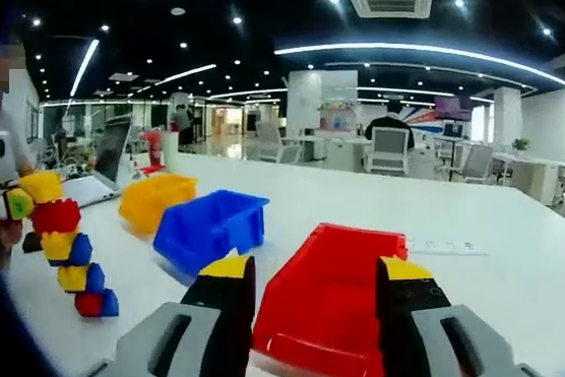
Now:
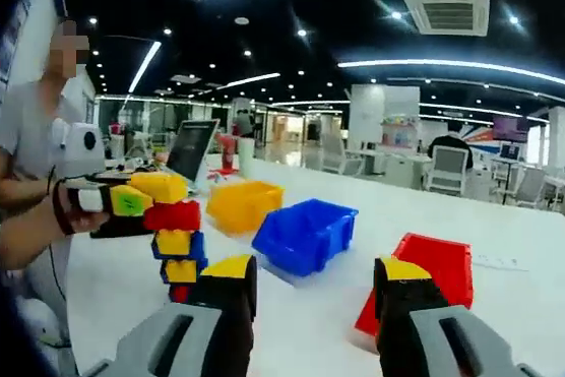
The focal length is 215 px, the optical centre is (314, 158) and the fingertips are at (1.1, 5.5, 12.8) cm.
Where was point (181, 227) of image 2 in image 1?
[60, 229]
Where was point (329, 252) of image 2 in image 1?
[230, 248]
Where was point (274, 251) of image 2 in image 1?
[173, 249]
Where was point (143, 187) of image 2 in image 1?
[28, 188]
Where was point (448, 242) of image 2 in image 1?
[375, 232]
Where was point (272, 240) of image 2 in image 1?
[172, 237]
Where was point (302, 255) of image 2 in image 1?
[198, 253]
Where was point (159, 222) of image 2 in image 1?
[41, 224]
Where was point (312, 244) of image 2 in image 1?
[209, 240]
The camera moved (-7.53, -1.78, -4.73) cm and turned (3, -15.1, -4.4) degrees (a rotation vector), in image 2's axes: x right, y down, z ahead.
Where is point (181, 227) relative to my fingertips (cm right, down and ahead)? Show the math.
Same point in image 1: (60, 229)
Lens distortion: too large to triangulate
Depth ≈ 18.0 cm
Right of the camera ≈ -13.6 cm
Down from the camera ≈ 7.1 cm
From the fingertips = (right, down, depth) − fingertips = (-13.6, 7.1, 18.0) − (1.1, 5.5, 12.8) = (-14.7, 1.6, 5.2) cm
If I closed now, would that point be between the fingertips? no
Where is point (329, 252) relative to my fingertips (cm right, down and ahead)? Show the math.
Same point in image 1: (230, 248)
Lens distortion: too large to triangulate
Depth ≈ 33.4 cm
Right of the camera ≈ 2.5 cm
Down from the camera ≈ 15.8 cm
From the fingertips = (right, down, depth) − fingertips = (2.5, 15.8, 33.4) − (1.1, 5.5, 12.8) = (1.4, 10.3, 20.6) cm
If I closed now, would that point be between the fingertips? no
